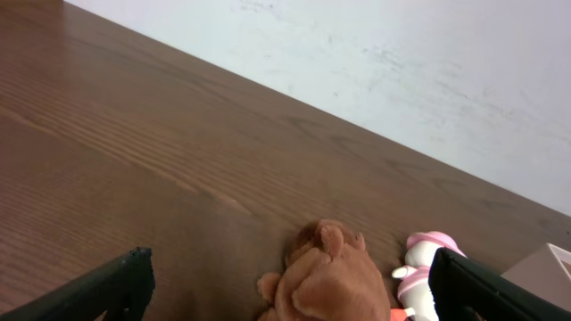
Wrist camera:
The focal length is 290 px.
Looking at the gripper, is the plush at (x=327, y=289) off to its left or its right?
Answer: Right.
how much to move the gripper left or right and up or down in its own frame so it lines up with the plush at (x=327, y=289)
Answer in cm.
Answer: Right: 2.6 centimetres / down: 7.9 centimetres.
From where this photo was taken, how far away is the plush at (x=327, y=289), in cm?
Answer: 18.1 centimetres.
